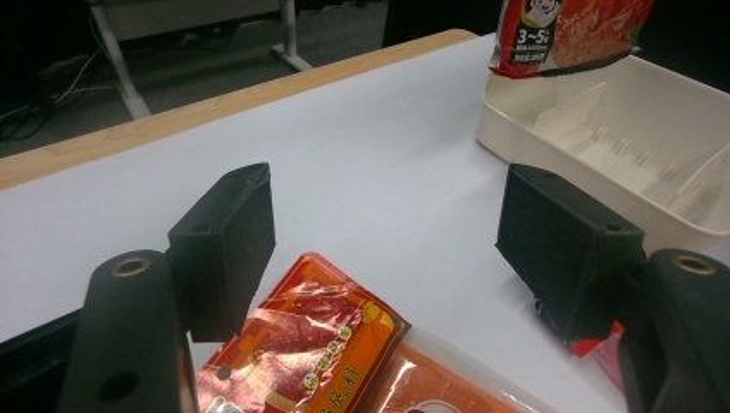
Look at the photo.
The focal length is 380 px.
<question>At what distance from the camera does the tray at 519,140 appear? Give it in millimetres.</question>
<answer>349</answer>
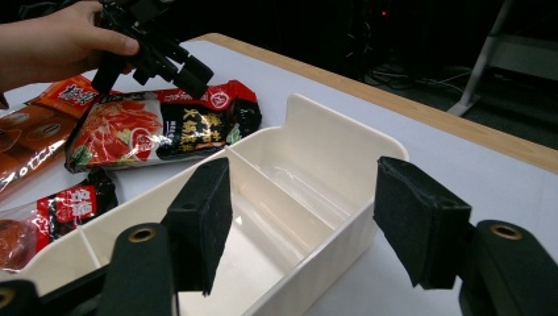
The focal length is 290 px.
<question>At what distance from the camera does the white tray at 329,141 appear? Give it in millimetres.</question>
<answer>240</answer>
